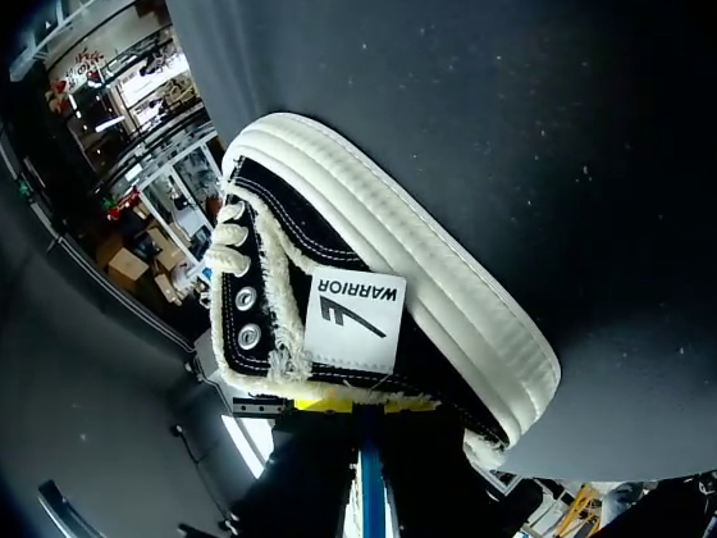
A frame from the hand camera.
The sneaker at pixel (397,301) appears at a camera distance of 8.7cm.
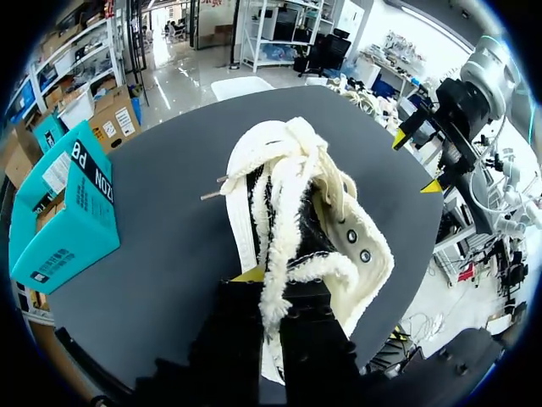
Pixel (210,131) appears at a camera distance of 38.3cm.
